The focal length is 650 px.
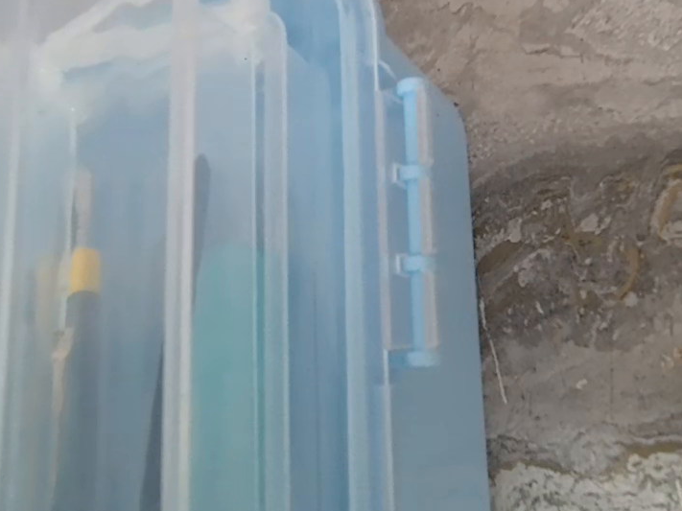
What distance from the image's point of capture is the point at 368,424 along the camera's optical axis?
0.110 m

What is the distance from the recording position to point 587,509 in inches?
6.18

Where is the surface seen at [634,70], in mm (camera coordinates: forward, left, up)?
(161, -76, 45)

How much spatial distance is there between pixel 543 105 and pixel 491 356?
0.217ft

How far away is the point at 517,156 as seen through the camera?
17.6 centimetres

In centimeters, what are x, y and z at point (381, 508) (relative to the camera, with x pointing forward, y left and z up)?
(10.9, -0.7, -4.0)

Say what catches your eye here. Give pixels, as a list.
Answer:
- hinge (414, 224)

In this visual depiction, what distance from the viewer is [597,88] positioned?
16.6 cm

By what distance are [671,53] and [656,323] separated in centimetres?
6.4

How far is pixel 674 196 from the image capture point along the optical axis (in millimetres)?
153

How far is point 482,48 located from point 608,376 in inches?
3.68

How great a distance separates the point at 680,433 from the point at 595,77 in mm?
87

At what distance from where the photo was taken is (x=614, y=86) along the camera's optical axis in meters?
0.164

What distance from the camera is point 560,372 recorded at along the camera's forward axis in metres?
0.164

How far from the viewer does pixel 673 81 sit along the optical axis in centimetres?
15.6
